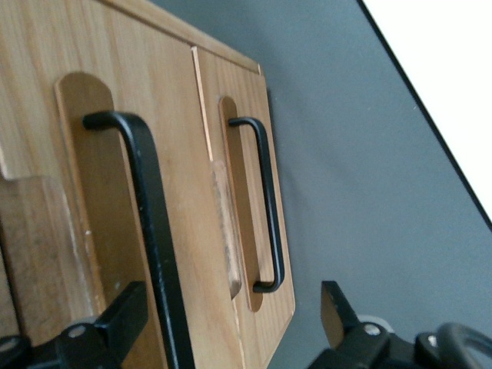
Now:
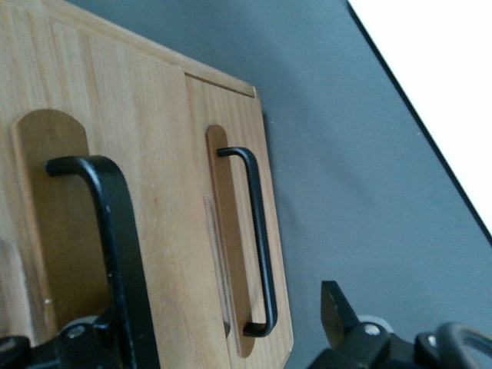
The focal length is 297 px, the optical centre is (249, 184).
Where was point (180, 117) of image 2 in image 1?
[196, 86]
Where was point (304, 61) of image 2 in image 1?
[307, 38]
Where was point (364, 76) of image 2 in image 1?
[364, 53]
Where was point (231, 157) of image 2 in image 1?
[240, 127]
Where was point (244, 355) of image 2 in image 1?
[253, 310]
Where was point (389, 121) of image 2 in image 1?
[387, 96]
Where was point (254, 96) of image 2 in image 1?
[258, 73]
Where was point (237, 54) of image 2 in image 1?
[242, 32]
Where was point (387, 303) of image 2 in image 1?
[383, 267]
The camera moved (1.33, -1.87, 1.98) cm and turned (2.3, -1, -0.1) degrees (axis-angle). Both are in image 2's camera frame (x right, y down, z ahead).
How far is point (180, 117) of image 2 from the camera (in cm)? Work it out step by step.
Same point in image 1: (196, 86)
Lens distortion: small
With the camera's turn undone = (196, 86) rotated by (-2.3, 1, 0.1) degrees = (202, 99)
Disparity in x = 202 - 180 = 22 px
Pixels from centre = 202 - 249 = -47 px
Depth = (focal length × move right - pixels from centre × move ahead) / disparity = (297 × 1.33 - (-47) × 1.98) / 22 = (395.01 - (-93.06)) / 22 = 488.07 / 22 = 22.2 cm
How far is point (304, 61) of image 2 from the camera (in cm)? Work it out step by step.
Same point in image 1: (307, 38)
Lens distortion: small
With the camera's turn undone = (307, 38) rotated by (-2.3, 1, 0.1) degrees = (312, 52)
Disparity in y = 52 - 61 = -9 px, too small to triangulate
Estimated depth ≈ 34.7 cm
